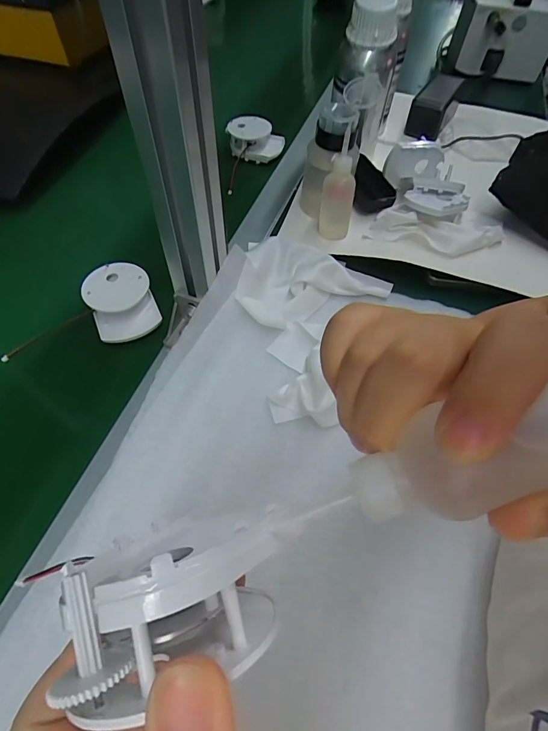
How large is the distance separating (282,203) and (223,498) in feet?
1.429

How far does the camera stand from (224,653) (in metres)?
0.108

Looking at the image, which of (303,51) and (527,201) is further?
(303,51)

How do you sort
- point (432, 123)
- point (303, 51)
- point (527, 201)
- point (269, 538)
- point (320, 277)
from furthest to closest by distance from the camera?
point (303, 51) > point (432, 123) > point (527, 201) > point (320, 277) > point (269, 538)

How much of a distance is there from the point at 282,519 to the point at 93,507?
0.137 meters

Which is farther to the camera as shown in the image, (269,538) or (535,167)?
(535,167)

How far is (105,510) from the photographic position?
0.915ft

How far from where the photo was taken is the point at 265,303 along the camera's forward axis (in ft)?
1.252

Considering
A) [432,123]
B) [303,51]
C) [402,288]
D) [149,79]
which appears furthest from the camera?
[303,51]

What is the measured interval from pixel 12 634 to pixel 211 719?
232 millimetres

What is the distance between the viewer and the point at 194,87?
0.235m

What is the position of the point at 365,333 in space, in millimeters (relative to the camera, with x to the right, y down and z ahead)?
(35, -12, 147)

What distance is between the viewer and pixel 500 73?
0.745 meters

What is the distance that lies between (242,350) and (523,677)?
0.282 metres

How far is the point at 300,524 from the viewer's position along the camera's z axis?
286mm

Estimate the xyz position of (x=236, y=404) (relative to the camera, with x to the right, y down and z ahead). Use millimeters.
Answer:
(-32, 34, 334)

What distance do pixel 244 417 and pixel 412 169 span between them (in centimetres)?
43.3

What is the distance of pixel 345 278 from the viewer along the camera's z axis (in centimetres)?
41.0

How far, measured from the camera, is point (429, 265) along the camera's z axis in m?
0.419

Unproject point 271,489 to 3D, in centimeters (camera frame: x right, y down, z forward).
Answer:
(-0.2, 9.7, 30.3)

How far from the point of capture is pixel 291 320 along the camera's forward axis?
0.374m

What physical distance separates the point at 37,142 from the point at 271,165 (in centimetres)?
48.0

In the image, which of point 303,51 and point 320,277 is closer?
point 320,277
